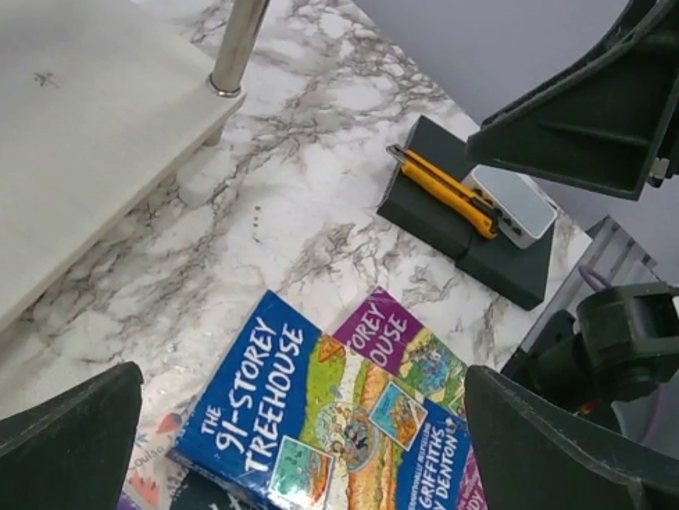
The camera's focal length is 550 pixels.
The purple book near (382, 330) and the blue book near (302, 427) differ in distance from the gripper's fingertips, and the farther object is the purple book.
The horizontal direction the pale shelf board near (39, 103) must move in the image to reach the purple book near (382, 330) is right.
Along the image's vertical axis, the pale shelf board near (39, 103) is displaced from the blue book near (302, 427) in this direction: up.
